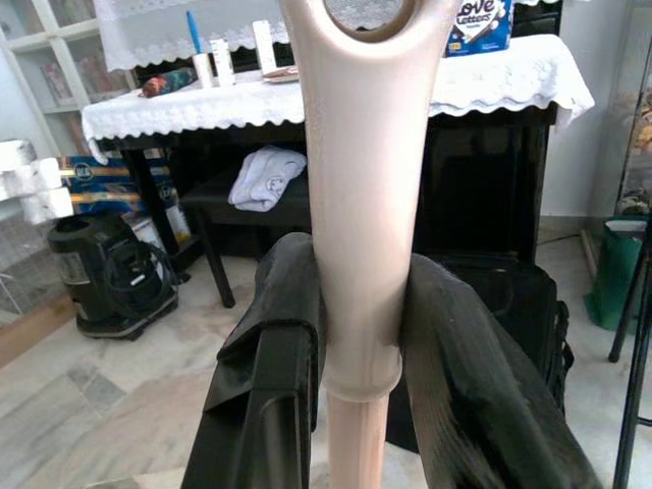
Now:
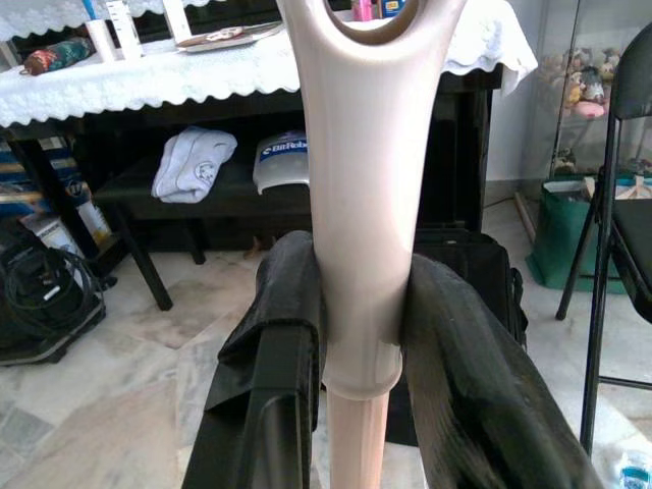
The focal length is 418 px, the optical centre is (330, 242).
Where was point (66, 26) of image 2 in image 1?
[178, 58]
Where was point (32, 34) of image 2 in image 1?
[150, 64]
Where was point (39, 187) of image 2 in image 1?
[138, 190]
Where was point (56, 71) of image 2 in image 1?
[165, 95]
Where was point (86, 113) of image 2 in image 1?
[183, 130]
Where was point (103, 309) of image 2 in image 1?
[176, 300]
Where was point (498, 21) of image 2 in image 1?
[554, 63]
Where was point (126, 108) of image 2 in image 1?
[216, 127]
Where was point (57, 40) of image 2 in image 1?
[169, 69]
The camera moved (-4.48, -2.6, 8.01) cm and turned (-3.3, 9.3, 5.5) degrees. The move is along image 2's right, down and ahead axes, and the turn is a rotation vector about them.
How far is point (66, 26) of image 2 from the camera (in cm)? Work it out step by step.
In image 1: (178, 58)
Lens distortion: small
Corrected for the turn = (178, 58) rotated by (3.3, -9.3, -5.5) degrees = (69, 33)
Disparity in y = 33 - 26 = 7 px, too small to triangulate
Estimated depth ≈ 122.6 cm
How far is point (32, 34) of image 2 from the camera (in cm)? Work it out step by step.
In image 1: (150, 64)
Lens distortion: small
Corrected for the turn = (150, 64) rotated by (3.3, -9.3, -5.5) degrees = (36, 40)
Disparity in y = 40 - 34 = 6 px, too small to triangulate
Estimated depth ≈ 125.6 cm
